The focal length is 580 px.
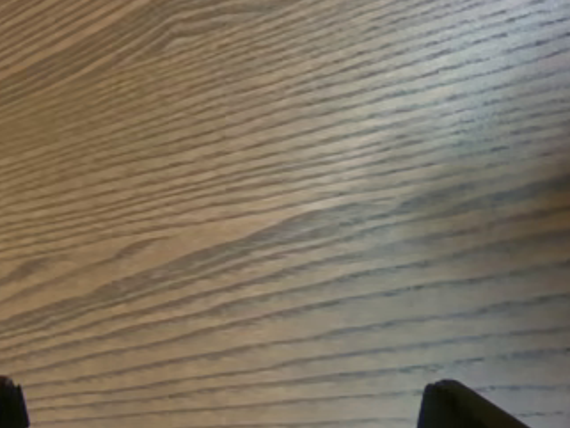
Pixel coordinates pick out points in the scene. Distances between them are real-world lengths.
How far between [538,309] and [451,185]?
50mm

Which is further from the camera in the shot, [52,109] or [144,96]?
[52,109]

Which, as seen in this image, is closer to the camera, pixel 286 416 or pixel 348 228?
pixel 348 228

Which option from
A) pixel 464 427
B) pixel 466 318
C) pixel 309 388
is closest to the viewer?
pixel 464 427

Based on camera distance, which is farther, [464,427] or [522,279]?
[522,279]

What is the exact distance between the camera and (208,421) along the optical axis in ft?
0.87

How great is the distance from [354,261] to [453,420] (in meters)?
0.14

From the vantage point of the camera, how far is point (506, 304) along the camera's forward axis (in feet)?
0.69

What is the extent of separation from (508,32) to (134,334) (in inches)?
8.00

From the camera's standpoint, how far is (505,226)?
0.671 feet

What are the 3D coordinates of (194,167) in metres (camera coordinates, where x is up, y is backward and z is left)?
(0.020, -0.246, 0.039)

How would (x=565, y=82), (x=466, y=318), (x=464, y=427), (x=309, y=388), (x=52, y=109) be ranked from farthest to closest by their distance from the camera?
(x=52, y=109)
(x=309, y=388)
(x=466, y=318)
(x=565, y=82)
(x=464, y=427)

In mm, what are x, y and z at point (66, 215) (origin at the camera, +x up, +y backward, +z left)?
(-1, -278, 109)

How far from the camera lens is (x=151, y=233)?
0.854 ft

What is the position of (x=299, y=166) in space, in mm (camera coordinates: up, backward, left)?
(19, -228, -5)

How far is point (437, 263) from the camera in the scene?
215 mm

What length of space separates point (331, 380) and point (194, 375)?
2.59 inches

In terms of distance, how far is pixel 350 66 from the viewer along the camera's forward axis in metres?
0.21

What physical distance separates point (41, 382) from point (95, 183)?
121mm

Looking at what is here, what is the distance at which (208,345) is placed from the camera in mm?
259

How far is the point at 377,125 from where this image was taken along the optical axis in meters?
0.21

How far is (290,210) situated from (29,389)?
192 millimetres

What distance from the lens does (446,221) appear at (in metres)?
0.21
